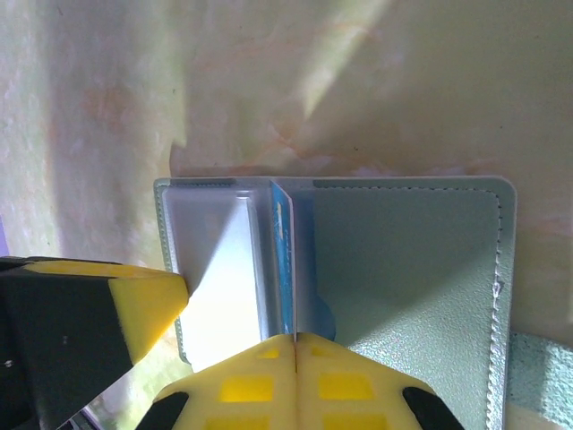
Input: Estimate the distance from the camera to the upright blue credit card at (x=283, y=259).
Output: 127 mm
Input: Give an estimate of the distance between the upright blue credit card at (x=283, y=259) and pixel (x=392, y=315).
Output: 42 mm
Input: What's the range from the camera to pixel (x=536, y=264)?
Output: 86 mm
Input: dist pixel (x=543, y=41) to pixel (x=305, y=67)?
Output: 66 mm
Input: Can you tell if pixel (x=452, y=63) is closer to the camera than pixel (x=305, y=67)? True or false?
Output: true
Input: Tell me which of pixel (x=543, y=41) and pixel (x=392, y=315) sits nearer to the lens.
Output: pixel (x=543, y=41)
Input: how far away is pixel (x=20, y=135) from the camera in this shot
Output: 333 mm
